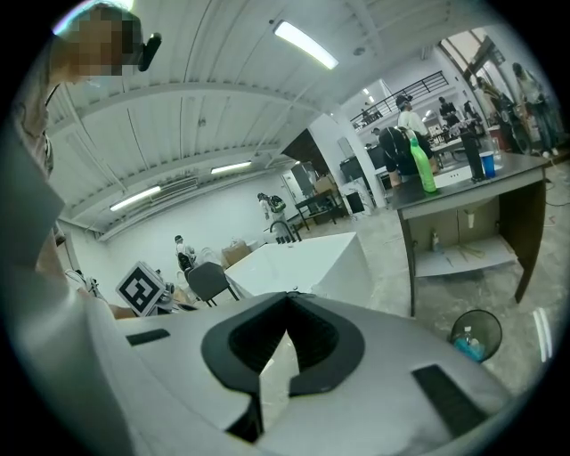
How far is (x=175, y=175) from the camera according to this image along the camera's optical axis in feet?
8.79

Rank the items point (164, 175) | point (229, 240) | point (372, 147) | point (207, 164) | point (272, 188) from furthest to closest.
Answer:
point (272, 188) → point (229, 240) → point (207, 164) → point (372, 147) → point (164, 175)

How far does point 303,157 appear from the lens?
14.215 ft

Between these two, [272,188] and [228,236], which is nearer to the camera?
[228,236]

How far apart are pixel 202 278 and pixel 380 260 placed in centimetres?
197.1

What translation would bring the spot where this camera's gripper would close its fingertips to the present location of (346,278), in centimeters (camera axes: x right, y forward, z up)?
(36.8, 62.8, -25.3)

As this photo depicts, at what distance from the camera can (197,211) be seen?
11.748ft

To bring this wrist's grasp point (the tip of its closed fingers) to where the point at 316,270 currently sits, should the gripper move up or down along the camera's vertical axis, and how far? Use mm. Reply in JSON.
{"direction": "down", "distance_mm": 188}

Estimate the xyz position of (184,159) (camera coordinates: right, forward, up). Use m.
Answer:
(-2.127, 2.288, 1.424)

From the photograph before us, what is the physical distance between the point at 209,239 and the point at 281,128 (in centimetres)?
370.9

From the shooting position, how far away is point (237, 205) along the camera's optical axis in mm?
4289

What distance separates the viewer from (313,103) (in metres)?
2.46

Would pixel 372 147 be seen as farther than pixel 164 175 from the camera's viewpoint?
Yes

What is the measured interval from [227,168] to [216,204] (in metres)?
1.30

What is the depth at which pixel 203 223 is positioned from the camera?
11.942 feet

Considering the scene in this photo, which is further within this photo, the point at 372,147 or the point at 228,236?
the point at 228,236

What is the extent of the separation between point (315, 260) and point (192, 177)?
365.2 centimetres

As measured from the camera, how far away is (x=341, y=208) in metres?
3.36

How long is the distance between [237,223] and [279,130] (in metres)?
3.02

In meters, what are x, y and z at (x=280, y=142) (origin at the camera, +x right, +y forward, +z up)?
(-0.133, 3.729, 2.576)

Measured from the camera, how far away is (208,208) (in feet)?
12.40

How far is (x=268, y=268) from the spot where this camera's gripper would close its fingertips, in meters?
1.04

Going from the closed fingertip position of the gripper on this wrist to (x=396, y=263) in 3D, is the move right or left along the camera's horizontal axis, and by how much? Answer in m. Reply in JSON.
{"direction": "right", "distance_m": 1.081}

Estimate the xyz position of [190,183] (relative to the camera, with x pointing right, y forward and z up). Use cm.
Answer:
(-249.7, 301.6, 115.7)

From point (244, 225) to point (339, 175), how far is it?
326.0 cm

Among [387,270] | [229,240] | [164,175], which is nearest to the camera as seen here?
[387,270]

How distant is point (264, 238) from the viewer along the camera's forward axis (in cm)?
463.4
